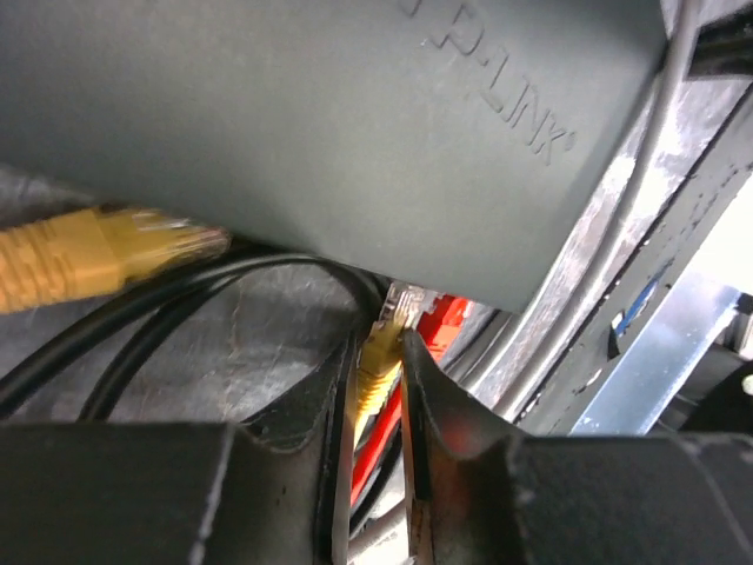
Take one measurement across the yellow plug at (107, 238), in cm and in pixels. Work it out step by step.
Real size ≈ 1.5 cm
Edge pixels: (102, 210), (117, 289)
Size in pixels = √((117 - 102)² + (289 - 210)²) = 80 px
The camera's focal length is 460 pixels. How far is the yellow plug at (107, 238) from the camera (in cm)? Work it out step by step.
Distance from the camera = focal length × real size / size in pixels = 460 × 1.5 / 80 = 8.6 cm
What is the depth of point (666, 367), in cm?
55.5
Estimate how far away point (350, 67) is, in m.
0.074
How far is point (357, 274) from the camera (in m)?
0.137
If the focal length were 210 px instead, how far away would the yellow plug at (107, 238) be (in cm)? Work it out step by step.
Distance from the camera = focal length × real size / size in pixels = 210 × 1.5 / 80 = 3.9 cm
